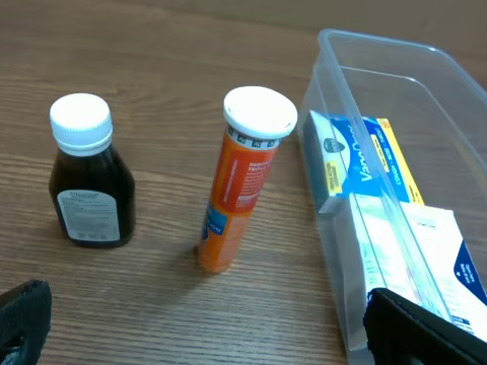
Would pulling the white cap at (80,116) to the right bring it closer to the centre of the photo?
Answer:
yes
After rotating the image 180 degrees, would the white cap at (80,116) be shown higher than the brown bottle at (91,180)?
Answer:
no
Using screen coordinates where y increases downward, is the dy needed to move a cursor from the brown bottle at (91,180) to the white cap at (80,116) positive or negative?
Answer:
negative
